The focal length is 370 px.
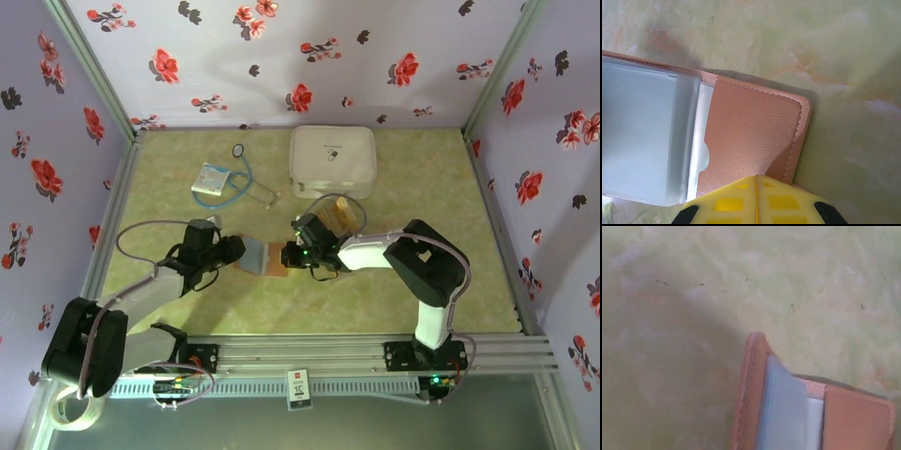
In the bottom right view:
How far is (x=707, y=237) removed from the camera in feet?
0.507

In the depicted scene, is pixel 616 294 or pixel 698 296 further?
pixel 698 296

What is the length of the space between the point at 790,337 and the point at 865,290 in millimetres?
66

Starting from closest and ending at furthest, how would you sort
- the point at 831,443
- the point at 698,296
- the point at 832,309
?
the point at 698,296, the point at 831,443, the point at 832,309

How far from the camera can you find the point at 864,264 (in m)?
0.217

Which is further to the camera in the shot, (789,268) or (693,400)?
(789,268)

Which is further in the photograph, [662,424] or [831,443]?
[831,443]

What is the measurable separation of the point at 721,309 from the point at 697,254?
0.082 feet

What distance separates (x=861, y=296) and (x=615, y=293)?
139mm

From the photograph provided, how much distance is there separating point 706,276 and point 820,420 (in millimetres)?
85

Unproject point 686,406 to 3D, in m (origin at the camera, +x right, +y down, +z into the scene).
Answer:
(-0.026, 0.026, 0.140)

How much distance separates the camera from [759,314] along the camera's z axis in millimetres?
167

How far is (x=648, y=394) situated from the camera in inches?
5.19

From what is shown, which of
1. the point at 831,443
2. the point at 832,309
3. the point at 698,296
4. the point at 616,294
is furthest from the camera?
the point at 832,309

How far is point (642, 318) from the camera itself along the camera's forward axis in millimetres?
133

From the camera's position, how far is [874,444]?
0.643ft

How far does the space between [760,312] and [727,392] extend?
40 millimetres

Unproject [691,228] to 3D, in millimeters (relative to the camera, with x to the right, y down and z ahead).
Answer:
(-25, -46, 150)

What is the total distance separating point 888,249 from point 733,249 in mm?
118

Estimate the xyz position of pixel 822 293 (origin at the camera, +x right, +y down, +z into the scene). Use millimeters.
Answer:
(37, -23, 193)

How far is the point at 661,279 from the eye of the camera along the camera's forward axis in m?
0.140

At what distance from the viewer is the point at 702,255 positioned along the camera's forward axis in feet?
0.498

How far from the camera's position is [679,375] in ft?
0.460
